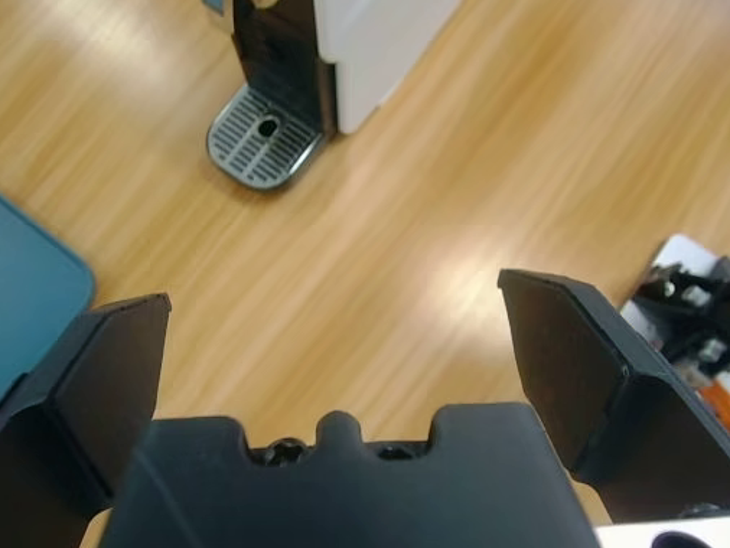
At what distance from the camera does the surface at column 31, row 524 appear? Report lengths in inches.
2.6 in
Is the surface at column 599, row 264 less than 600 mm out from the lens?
yes
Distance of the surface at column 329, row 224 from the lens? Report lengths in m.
0.381 m
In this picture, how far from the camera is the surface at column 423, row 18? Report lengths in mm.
375 mm
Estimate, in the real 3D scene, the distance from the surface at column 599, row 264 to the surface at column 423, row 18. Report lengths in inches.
9.9 in
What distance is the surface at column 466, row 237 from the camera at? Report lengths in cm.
38.0 cm
